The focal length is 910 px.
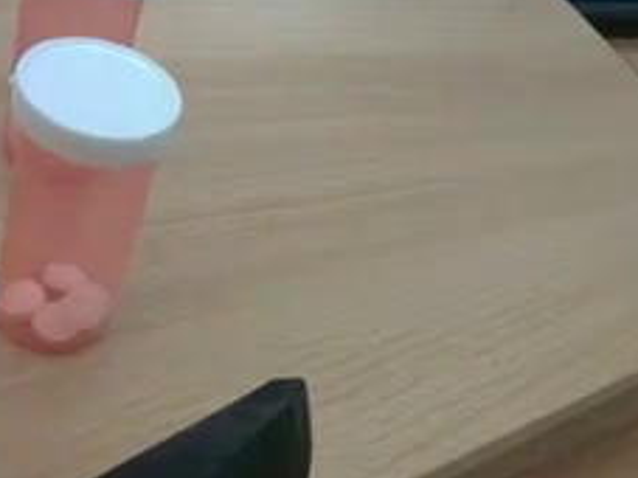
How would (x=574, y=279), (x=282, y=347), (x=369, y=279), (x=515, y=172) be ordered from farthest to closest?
(x=515, y=172) > (x=574, y=279) > (x=369, y=279) > (x=282, y=347)

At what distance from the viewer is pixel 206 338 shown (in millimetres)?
212

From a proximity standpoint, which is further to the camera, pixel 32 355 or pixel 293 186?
pixel 293 186

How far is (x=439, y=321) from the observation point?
0.241m

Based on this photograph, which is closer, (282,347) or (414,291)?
(282,347)

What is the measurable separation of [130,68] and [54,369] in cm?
6.5

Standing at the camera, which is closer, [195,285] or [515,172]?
[195,285]

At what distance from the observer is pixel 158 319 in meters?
0.212

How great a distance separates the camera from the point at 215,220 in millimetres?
240

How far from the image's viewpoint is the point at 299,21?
0.321m

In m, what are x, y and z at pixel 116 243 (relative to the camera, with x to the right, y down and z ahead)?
(-0.037, 0.001, 0.181)

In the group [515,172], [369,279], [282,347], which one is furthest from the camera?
[515,172]

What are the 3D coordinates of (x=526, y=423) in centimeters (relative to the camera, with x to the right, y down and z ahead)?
(5.3, 4.6, 22.4)

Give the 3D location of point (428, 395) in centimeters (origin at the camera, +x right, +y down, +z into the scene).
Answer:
(2.7, 3.8, 22.1)

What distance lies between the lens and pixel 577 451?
0.287 meters

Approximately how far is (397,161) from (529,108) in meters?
0.079

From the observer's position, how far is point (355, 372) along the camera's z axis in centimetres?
21.9

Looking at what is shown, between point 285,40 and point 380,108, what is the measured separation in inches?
1.55

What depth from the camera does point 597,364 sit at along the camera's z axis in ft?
0.816

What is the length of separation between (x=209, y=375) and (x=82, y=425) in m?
0.029

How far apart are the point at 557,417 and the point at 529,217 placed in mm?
77

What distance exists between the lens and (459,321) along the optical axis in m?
0.243

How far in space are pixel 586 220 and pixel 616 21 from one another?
27.4cm
